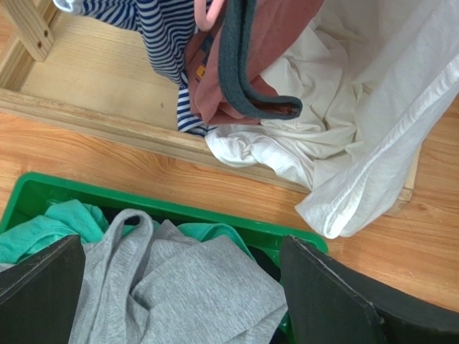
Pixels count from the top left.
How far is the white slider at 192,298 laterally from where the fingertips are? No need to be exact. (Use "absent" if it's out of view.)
absent
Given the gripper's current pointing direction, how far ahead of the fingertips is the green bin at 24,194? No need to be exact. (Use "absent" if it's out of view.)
23 cm
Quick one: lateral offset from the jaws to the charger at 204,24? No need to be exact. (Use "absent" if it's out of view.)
absent
